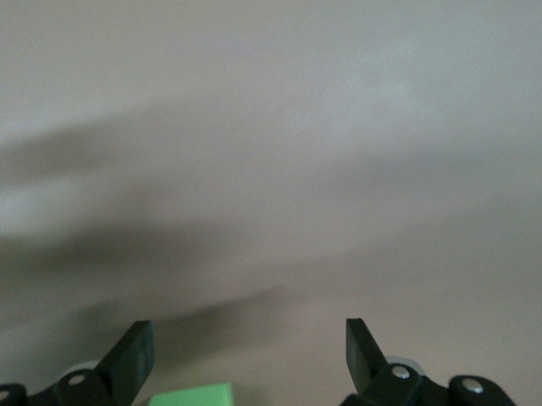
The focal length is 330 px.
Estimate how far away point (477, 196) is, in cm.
25.9
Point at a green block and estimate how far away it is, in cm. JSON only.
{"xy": [223, 392], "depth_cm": 25.6}
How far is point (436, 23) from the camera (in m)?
0.240
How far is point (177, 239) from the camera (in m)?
0.244
